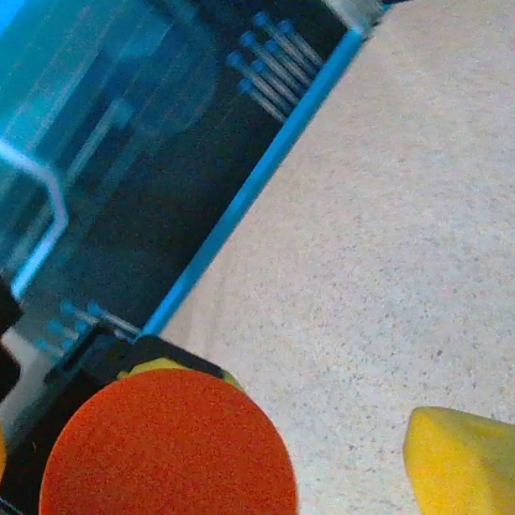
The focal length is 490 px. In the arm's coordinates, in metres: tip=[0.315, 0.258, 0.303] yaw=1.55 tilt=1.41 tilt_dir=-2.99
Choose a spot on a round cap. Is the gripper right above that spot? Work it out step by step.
Round cap: at (167, 461)
Spot straight below the gripper: (202, 432)
Error right in the image ≈ -0.005 m
Error up in the image ≈ -0.005 m
Image right, in the arm's axes = (cos(yaw), sin(yaw)) = (cos(1.55), sin(1.55)) = (0.021, 1.000)
Image up, in the arm's axes = (-sin(yaw), cos(yaw)) = (-1.000, 0.021)
Move = error right × image right + error up × image up = -0.005 × (0.021, 1.000) + (-0.005) × (-1.000, 0.021) = (0.005, -0.005) m
Goal = tip + move = (0.315, 0.258) + (0.005, -0.005) = (0.320, 0.253) m
Length of the move = √(0.005² + (-0.005)²) = 0.007 m
Lined up (within 0.02 m)? 0.007 < 0.02, so yes
